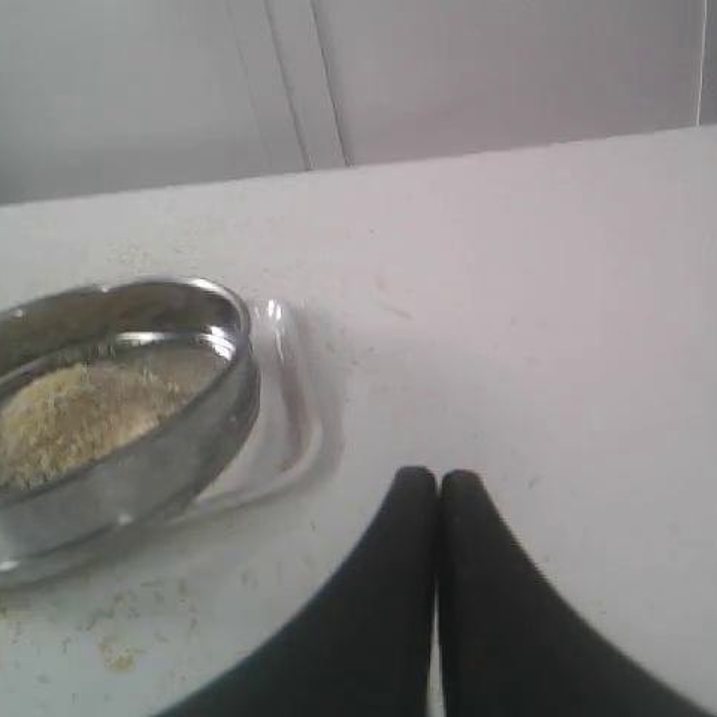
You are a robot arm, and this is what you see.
Q1. Which half of the frame is the worse place to drop a tool that must not touch the sieve seen at (96, 426), left or right?
A1. left

Q2. If the sieve seen at (96, 426) were pushed to the left in the image, would it end up nearer the photo's centre?
A2. no

